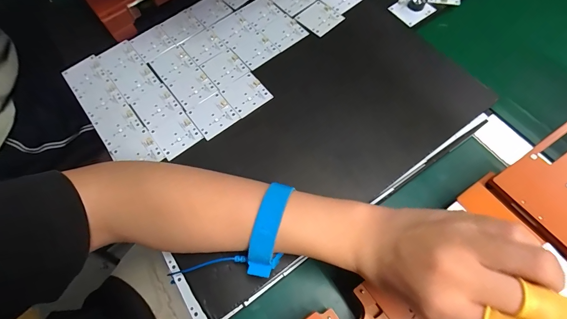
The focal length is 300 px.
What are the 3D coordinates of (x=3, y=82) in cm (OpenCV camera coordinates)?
(-42.2, -11.6, 44.9)

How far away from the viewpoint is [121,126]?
0.331 meters

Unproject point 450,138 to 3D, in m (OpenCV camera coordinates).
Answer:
(0.173, -0.022, 0.309)

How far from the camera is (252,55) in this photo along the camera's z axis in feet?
1.169

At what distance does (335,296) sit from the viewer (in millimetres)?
289

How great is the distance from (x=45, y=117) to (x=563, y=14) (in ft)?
3.044

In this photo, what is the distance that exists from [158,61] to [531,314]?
0.400m

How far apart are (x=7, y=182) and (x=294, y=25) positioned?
12.61 inches

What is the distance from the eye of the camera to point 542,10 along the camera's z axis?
537mm

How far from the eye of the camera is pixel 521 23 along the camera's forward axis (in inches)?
21.96

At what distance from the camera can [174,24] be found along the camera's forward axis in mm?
382

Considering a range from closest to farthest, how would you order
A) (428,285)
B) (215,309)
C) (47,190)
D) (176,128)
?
(428,285) → (47,190) → (215,309) → (176,128)

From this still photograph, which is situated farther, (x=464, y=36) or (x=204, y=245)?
(x=464, y=36)

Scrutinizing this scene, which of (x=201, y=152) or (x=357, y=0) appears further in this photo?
(x=357, y=0)

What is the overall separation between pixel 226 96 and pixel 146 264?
31.1cm

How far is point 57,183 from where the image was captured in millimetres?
225

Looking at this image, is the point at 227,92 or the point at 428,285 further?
the point at 227,92

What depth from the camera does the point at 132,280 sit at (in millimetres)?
467

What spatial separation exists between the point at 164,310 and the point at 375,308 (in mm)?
341

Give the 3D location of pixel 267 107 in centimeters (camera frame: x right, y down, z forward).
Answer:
(-1.8, -5.8, 33.4)

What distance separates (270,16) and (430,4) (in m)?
0.217

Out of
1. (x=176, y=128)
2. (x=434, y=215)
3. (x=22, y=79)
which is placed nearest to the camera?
(x=434, y=215)

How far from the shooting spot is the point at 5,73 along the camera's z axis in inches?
18.11
